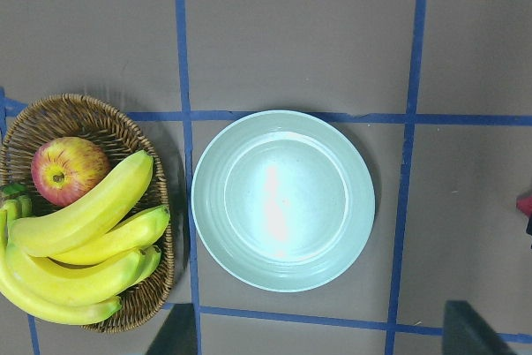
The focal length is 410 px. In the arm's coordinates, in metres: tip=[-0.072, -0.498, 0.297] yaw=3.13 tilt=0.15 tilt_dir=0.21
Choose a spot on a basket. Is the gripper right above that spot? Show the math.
Basket: at (62, 115)
Where the gripper would land: (345, 183)
Error right in the picture: about -0.309 m
Error up in the picture: about 0.075 m
Picture right, in the arm's axes = (cos(yaw), sin(yaw)) = (cos(3.13), sin(3.13)) = (-1.000, 0.012)
Picture up, in the arm's axes = (-sin(yaw), cos(yaw)) = (-0.012, -1.000)
Move = error right * picture right + error up * picture up = -0.309 * (-1.000, 0.012) + 0.075 * (-0.012, -1.000) = (0.308, -0.079) m
New position = tip + move = (-0.072, -0.498) + (0.308, -0.079) = (0.236, -0.577) m
Length of the move = sqrt(0.308^2 + (-0.079)^2) = 0.318 m
Lined up (within 0.02 m)? 0.318 >= 0.02, so no
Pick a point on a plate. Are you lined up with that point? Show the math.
Plate: at (283, 194)
Where the gripper would land: (345, 183)
Error right in the picture: about -0.068 m
Error up in the picture: about -0.014 m
Picture right, in the arm's axes = (cos(yaw), sin(yaw)) = (cos(3.13), sin(3.13)) = (-1.000, 0.012)
Picture up, in the arm's axes = (-sin(yaw), cos(yaw)) = (-0.012, -1.000)
Move = error right * picture right + error up * picture up = -0.068 * (-1.000, 0.012) + (-0.014) * (-0.012, -1.000) = (0.068, 0.013) m
New position = tip + move = (-0.072, -0.498) + (0.068, 0.013) = (-0.004, -0.485) m
Length of the move = sqrt(0.068^2 + 0.013^2) = 0.069 m
Lined up (within 0.02 m)? 0.069 >= 0.02, so no
